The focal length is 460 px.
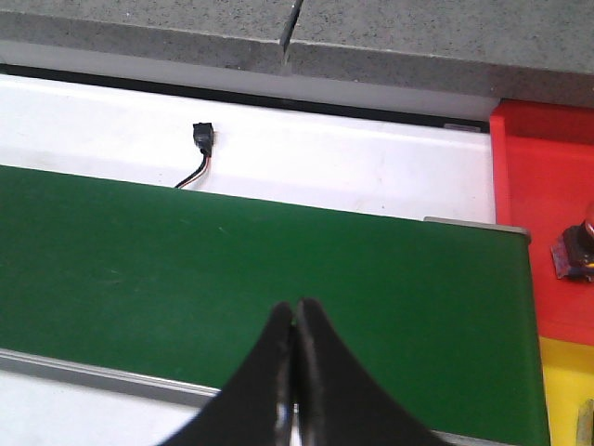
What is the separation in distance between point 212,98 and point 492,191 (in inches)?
12.91

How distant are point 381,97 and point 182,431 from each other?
0.472 m

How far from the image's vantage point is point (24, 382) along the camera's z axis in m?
0.363

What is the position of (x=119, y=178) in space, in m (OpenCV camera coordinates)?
(-0.181, -0.035, 0.476)

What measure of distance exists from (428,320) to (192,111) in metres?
0.359

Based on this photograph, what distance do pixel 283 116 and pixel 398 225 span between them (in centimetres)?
22.9

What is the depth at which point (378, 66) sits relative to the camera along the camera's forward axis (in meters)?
0.449

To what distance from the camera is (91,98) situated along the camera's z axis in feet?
1.800

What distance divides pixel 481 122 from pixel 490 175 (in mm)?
69

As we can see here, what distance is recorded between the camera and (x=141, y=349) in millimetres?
304

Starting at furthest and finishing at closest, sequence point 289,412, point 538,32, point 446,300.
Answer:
point 538,32 → point 446,300 → point 289,412

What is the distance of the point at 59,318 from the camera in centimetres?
31.8

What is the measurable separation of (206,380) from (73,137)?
0.347 m

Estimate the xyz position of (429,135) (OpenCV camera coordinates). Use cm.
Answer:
(14.8, -8.4, 50.1)

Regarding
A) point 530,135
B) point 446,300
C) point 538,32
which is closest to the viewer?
point 446,300

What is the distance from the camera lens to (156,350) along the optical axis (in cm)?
30.4

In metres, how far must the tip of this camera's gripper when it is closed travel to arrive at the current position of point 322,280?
0.214

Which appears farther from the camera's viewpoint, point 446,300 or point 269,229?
point 269,229

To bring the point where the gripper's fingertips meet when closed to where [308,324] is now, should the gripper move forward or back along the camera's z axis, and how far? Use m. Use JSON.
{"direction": "back", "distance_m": 0.019}

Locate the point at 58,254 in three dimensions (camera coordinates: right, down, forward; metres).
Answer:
(-0.177, 0.031, 0.347)

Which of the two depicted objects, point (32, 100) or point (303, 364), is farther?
point (32, 100)

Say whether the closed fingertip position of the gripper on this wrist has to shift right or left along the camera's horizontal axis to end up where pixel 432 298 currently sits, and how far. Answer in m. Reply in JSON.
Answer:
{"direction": "right", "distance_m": 0.094}

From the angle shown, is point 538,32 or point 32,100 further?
point 32,100

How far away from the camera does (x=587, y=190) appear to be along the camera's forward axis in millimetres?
454

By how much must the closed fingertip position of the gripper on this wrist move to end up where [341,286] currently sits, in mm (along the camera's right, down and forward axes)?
(31, 21, 209)

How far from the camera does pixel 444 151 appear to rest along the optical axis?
1.595 feet

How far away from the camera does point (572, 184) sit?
459 millimetres
